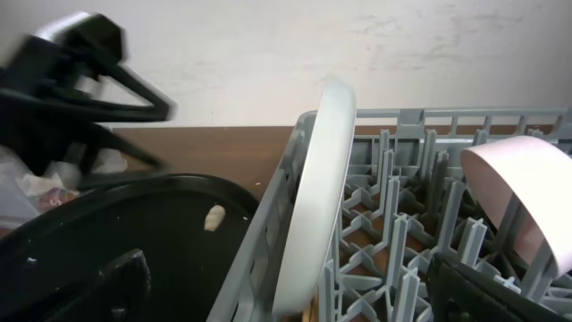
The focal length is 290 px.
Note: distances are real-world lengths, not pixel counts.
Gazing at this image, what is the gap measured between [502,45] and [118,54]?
580 mm

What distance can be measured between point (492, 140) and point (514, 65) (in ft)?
0.763

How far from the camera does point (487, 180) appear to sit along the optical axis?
0.936ft

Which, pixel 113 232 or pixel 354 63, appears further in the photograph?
pixel 354 63

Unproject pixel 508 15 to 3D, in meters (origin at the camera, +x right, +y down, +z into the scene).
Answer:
(0.366, -0.234, 0.467)

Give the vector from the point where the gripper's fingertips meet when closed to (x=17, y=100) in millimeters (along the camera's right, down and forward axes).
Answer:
(-152, -69, 69)

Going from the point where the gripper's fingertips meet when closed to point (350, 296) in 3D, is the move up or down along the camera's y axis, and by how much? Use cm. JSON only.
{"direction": "down", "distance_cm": 8.3}

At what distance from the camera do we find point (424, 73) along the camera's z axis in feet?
1.761

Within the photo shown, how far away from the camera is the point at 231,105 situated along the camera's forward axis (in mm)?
657

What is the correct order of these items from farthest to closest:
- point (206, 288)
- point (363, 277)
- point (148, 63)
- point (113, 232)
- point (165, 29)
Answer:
point (148, 63)
point (165, 29)
point (113, 232)
point (206, 288)
point (363, 277)

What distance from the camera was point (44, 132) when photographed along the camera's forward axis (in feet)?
0.686

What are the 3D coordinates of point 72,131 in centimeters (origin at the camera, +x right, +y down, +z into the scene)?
(-17.6, -2.4, 24.0)

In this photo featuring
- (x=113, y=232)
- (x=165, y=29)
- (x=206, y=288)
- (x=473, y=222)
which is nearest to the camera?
(x=473, y=222)

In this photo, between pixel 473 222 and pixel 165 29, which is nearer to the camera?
pixel 473 222

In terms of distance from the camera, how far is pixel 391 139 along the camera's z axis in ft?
1.354

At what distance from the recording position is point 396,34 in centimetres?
51.4

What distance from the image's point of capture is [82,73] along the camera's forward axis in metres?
0.202

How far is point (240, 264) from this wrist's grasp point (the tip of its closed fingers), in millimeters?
104

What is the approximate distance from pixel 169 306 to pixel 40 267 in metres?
0.189

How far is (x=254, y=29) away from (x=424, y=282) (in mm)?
508

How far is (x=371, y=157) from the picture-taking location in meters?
0.432

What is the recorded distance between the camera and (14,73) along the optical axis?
164mm

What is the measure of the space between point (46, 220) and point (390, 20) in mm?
621

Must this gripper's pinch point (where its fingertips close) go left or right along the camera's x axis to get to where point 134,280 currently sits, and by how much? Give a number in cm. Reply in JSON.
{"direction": "left", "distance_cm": 4.5}

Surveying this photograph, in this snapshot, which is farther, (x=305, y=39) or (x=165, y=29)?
(x=165, y=29)

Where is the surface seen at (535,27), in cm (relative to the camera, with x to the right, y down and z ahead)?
(41.0, -21.6, 46.8)

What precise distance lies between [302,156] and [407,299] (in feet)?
0.724
